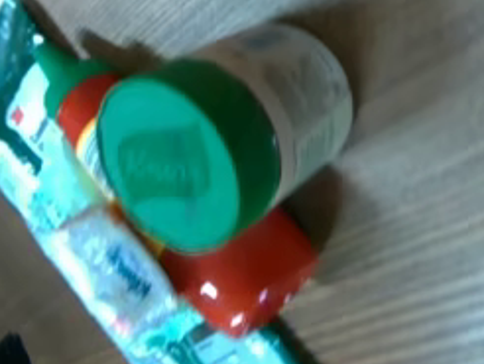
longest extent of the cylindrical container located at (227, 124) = 98 mm
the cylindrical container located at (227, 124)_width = 60 mm
